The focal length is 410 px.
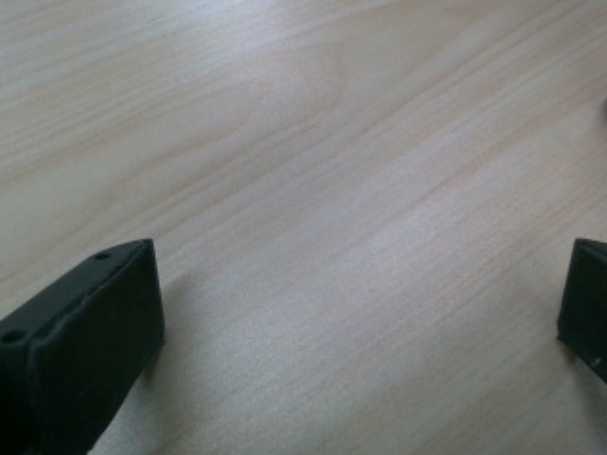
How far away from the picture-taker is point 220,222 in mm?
115

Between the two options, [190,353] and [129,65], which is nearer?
[190,353]

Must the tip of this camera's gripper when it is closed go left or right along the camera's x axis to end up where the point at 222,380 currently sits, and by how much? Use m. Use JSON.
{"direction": "left", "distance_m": 0.033}

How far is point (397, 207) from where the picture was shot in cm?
11.5

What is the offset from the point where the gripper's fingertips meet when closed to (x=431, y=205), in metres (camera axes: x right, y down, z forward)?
(0.022, -0.014, 0.002)

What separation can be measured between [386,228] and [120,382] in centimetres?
7.2

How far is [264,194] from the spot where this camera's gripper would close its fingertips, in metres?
0.031

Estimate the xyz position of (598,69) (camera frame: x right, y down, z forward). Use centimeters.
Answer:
(10.1, -5.4, 13.6)

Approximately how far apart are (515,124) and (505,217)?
35 millimetres

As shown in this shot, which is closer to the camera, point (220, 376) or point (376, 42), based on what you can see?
point (220, 376)

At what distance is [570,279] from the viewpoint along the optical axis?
7.6 cm

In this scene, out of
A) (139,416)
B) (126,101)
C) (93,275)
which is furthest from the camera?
(126,101)

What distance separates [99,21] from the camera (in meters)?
0.155

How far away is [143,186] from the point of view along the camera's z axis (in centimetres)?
12.1

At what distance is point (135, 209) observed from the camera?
0.387ft

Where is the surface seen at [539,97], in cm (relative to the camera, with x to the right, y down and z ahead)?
(7.7, -4.2, 13.1)

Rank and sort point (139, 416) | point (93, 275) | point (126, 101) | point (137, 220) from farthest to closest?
point (126, 101)
point (137, 220)
point (139, 416)
point (93, 275)

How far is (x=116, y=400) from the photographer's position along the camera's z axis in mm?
72

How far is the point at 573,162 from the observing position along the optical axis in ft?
0.392

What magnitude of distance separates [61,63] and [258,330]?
4.66 inches

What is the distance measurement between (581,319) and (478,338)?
0.091ft

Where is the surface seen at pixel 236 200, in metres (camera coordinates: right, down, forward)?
(-0.019, -0.008, 0.118)

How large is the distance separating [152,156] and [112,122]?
20 mm

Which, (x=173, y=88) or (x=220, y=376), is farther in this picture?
(x=173, y=88)

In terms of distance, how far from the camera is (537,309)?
100mm

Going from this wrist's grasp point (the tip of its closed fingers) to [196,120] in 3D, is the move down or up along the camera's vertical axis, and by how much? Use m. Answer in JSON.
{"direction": "up", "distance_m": 0.041}

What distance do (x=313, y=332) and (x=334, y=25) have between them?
0.111 meters
